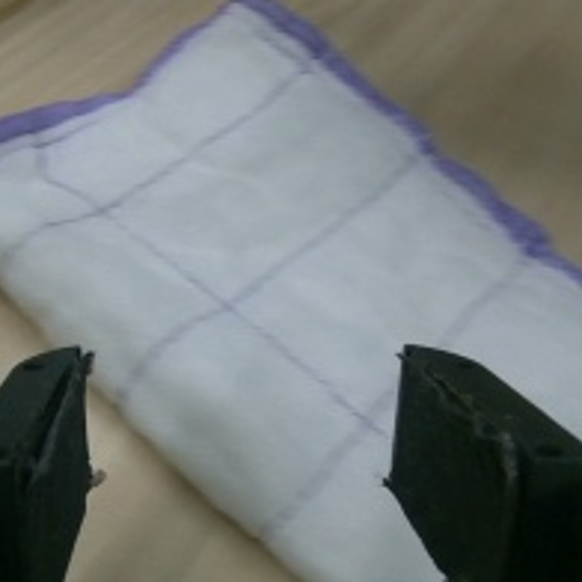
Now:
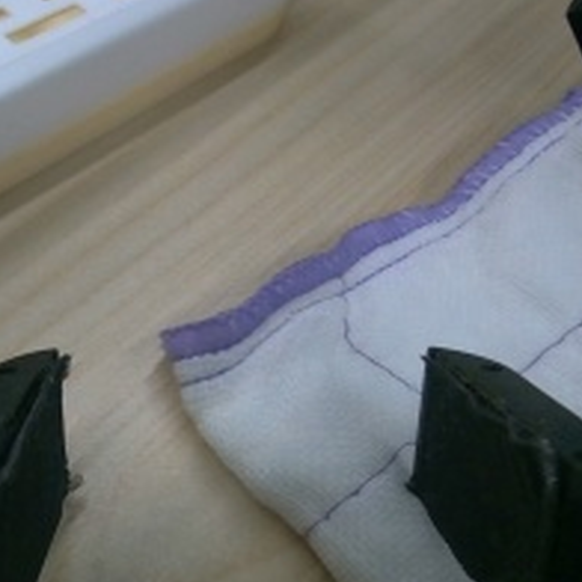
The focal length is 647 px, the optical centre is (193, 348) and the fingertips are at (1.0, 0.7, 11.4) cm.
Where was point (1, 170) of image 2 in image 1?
out of view
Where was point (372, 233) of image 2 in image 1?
[64, 109]
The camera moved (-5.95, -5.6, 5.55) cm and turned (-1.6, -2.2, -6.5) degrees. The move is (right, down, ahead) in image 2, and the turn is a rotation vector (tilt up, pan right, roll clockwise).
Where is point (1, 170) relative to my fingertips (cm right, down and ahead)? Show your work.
Match in image 1: out of view, so can't triangulate
Depth ≈ 13.6 cm
Right of the camera = (x - centre x) · depth / focal length = (1 - 193) · 13.6 / 647 = -4.0 cm
Down from the camera = (y - centre y) · depth / focal length = (170 - 348) · 13.6 / 647 = -3.7 cm
From the fingertips = (right, down, depth) - fingertips = (-4.0, -3.7, 13.6) - (1.0, 0.7, 11.4) = (-5.0, -4.4, 2.2) cm
Between the fingers? no
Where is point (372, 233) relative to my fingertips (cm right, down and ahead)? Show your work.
Match in image 1: (64, 109)
Lens distortion: small
With the camera's turn undone = (64, 109) rotated by (1.6, 2.2, 6.5) degrees = (117, 78)
Parallax in x = 117 - 372 = -255 px
Pixels from centre = 117 - 193 = -76 px
Depth = (focal length · move right - pixels from centre · move ahead) / parallax = (647 · (-5.95) - (-76) · 5.55) / (-255) = (-3849.65 - (-421.8)) / (-255) = -3427.85 / (-255) = 13.4 cm
Right of the camera = (x - centre x) · depth / focal length = (372 - 193) · 13.4 / 647 = 3.7 cm
Down from the camera = (y - centre y) · depth / focal length = (233 - 348) · 13.4 / 647 = -2.4 cm
From the fingertips = (right, down, depth) - fingertips = (3.7, -2.4, 13.4) - (1.0, 0.7, 11.4) = (2.7, -3.1, 2.0) cm
Between the fingers? no
